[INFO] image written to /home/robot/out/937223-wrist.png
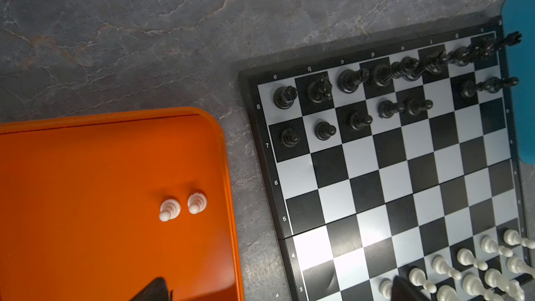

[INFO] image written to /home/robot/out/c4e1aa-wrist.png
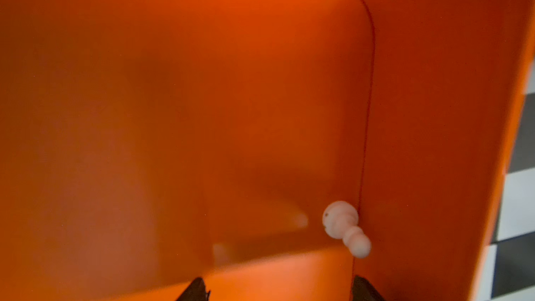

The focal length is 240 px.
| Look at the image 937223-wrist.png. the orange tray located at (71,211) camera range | 19.0 cm |
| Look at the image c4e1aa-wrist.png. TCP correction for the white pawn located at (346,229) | right by 2.7 cm, up by 2.0 cm |
